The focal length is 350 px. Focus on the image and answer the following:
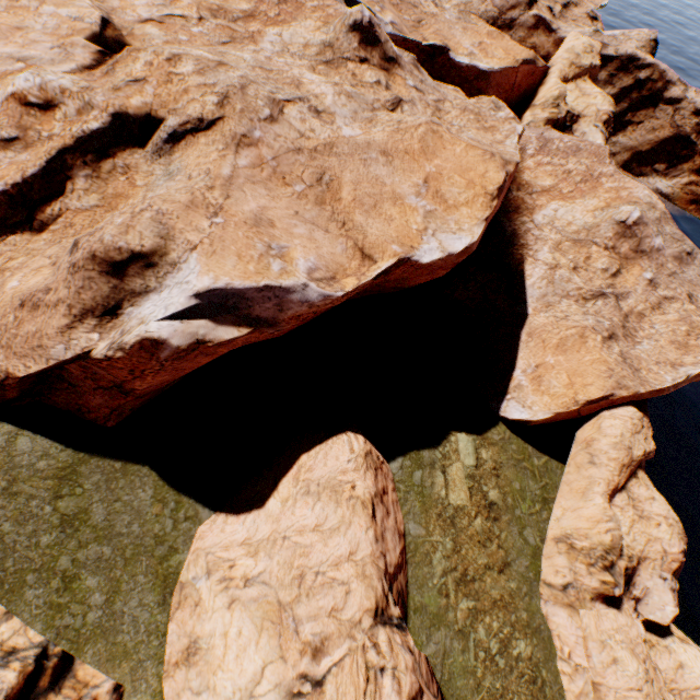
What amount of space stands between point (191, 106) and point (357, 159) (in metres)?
8.91

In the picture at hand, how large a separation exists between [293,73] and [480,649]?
35.9 meters

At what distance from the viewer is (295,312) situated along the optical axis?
14.9 meters

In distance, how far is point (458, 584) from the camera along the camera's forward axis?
57.5 feet

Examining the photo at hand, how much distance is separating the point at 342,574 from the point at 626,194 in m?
37.6

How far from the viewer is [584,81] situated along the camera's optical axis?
42719 millimetres

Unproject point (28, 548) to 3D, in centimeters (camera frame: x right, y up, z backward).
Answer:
(-1093, -676, -1191)

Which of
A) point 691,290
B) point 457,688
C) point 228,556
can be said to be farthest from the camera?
point 691,290

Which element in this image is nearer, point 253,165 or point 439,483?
point 253,165

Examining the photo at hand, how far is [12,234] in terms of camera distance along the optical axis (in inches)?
595

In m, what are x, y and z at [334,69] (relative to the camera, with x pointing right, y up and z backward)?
(-1.25, 22.06, -27.52)

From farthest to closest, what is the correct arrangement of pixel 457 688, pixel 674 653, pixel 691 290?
pixel 691 290
pixel 674 653
pixel 457 688

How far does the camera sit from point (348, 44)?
2773 cm

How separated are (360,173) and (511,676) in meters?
26.5

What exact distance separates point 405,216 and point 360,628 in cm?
1854

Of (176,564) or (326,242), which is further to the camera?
(326,242)

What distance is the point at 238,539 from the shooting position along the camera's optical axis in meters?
13.8

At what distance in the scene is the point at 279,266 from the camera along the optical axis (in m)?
14.6

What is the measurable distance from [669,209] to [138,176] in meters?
62.4

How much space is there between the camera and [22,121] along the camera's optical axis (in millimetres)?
15977

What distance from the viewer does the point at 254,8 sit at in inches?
1118

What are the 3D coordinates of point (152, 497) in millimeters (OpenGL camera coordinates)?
(-7884, -5875, -13977)

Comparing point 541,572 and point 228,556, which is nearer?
point 228,556
